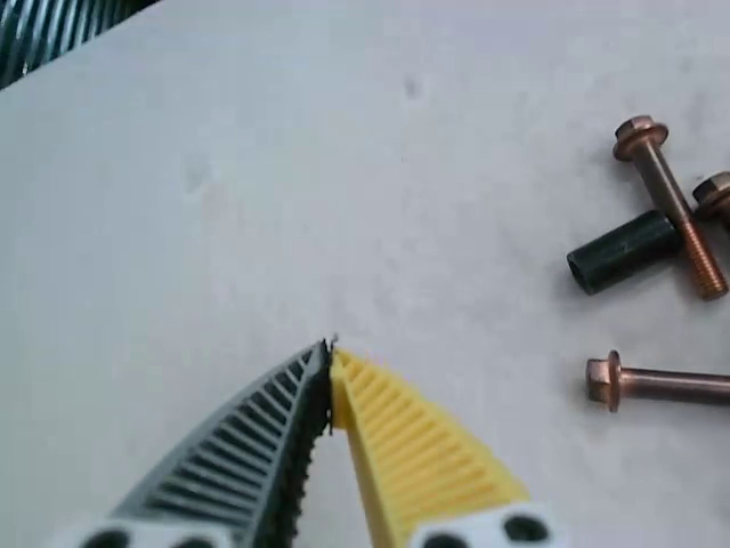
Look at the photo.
- the sleeve physical width: 1.8 cm
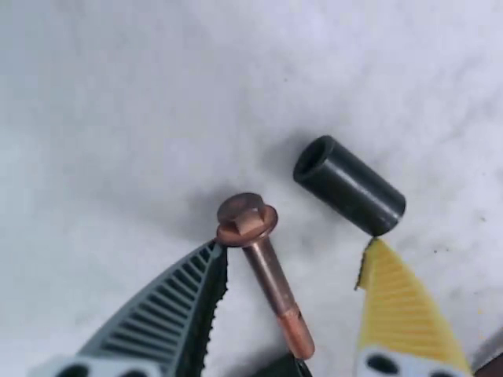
- the black sleeve physical width: 1.8 cm
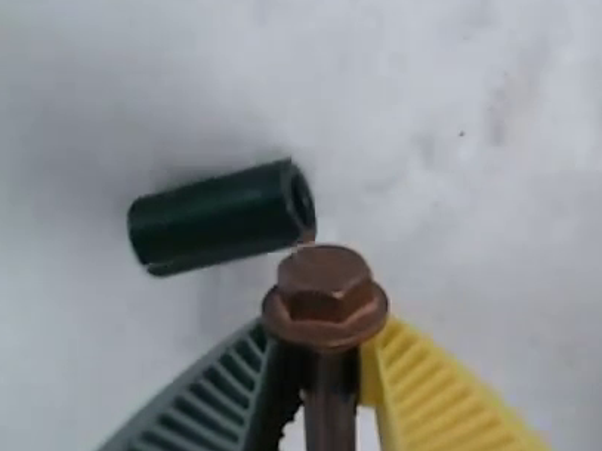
- the loose sleeve physical width: 1.8 cm
